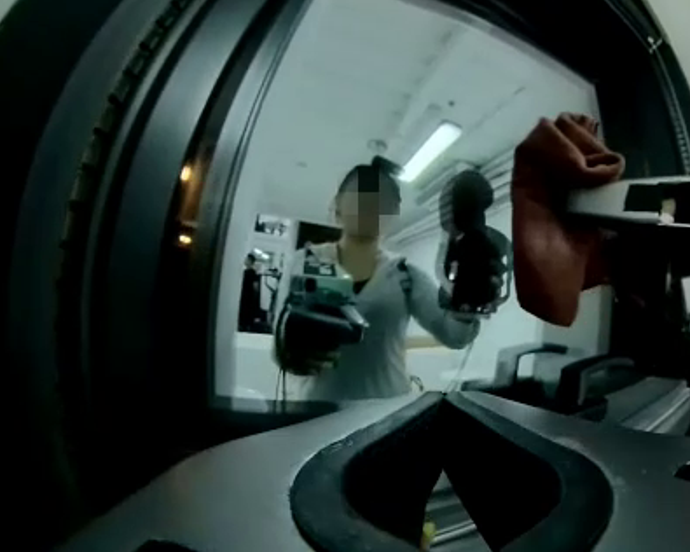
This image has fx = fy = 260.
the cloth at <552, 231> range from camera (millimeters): 148
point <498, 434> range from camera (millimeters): 64
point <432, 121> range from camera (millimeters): 2135
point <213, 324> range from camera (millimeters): 274
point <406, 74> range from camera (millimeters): 1699
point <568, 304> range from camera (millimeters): 139
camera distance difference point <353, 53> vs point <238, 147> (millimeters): 1380
